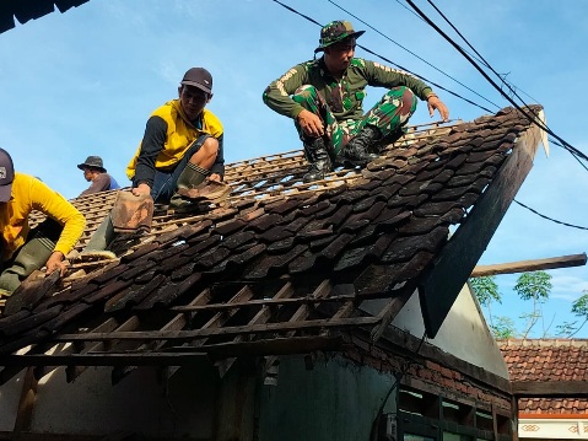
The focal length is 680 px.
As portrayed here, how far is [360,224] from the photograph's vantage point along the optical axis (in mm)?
4214

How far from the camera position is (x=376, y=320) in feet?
10.0

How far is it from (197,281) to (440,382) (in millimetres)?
3193

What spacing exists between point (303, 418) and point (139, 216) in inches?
95.1

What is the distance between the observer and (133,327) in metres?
3.81

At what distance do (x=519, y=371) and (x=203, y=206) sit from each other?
12350mm

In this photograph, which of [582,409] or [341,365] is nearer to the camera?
[341,365]

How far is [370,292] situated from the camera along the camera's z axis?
3.30m

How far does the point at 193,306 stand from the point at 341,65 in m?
3.91

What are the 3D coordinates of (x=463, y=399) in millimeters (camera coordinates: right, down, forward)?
(1666, 1766, 6777)

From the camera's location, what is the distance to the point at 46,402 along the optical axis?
4614mm

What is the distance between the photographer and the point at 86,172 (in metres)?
12.8

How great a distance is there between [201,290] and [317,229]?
2.86 ft

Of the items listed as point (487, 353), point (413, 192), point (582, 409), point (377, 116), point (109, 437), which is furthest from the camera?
point (582, 409)

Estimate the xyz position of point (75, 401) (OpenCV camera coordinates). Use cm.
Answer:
(-147, 122, 450)

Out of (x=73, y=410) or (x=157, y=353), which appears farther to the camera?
(x=73, y=410)

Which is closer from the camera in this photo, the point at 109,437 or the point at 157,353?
the point at 157,353

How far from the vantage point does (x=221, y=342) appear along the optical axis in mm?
3489

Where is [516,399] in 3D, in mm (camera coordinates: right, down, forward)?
(2655, 2145, 8263)

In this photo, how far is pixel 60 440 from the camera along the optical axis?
172 inches

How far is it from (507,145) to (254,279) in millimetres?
2929

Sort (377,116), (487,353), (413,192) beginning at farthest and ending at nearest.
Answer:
(487,353)
(377,116)
(413,192)

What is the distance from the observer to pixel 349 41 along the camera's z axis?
22.0 feet
